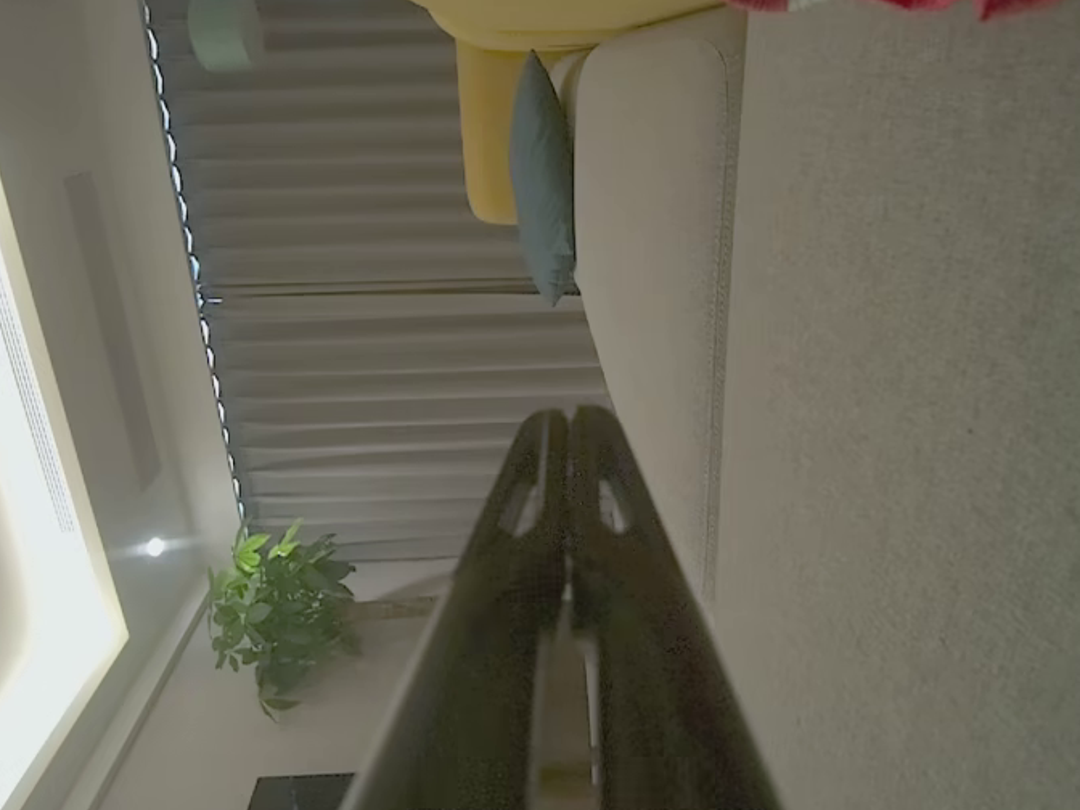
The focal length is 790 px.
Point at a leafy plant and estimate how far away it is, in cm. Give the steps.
Pixel: (278, 598)
Endpoints: (209, 628), (348, 616)
Size in pixels = √((348 − 209)² + (628 − 616)²) = 140 px
Real size ≈ 61.8 cm
Depth = focal length × real size / size in pixels = 790 × 61.8 / 140 = 348.7 cm
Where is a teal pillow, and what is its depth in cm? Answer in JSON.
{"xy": [542, 151], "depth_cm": 175.2}
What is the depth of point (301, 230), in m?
3.850
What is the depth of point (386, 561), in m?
4.512
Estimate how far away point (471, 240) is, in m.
3.915
